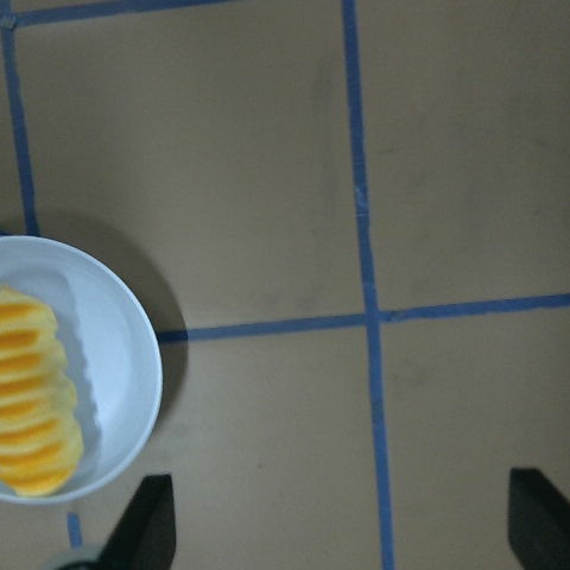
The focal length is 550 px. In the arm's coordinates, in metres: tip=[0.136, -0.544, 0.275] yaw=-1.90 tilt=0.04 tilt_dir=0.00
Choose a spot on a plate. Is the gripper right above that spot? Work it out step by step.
Plate: at (106, 333)
Spot straight below the gripper: (320, 335)
Gap right in the image: about -0.174 m
Gap up in the image: about 0.006 m
Image right, in the arm's axes = (cos(yaw), sin(yaw)) = (cos(-1.90), sin(-1.90)) = (-0.323, -0.946)
Image up, in the arm's axes = (-sin(yaw), cos(yaw)) = (0.946, -0.323)
Move = gap right * image right + gap up * image up = -0.174 * (-0.323, -0.946) + 0.006 * (0.946, -0.323) = (0.062, 0.163) m
Target = tip + move = (0.136, -0.544) + (0.062, 0.163) = (0.198, -0.381) m
Length of the move = sqrt(0.062^2 + 0.163^2) = 0.174 m
Lined up (within 0.02 m)? 0.174 >= 0.02, so no
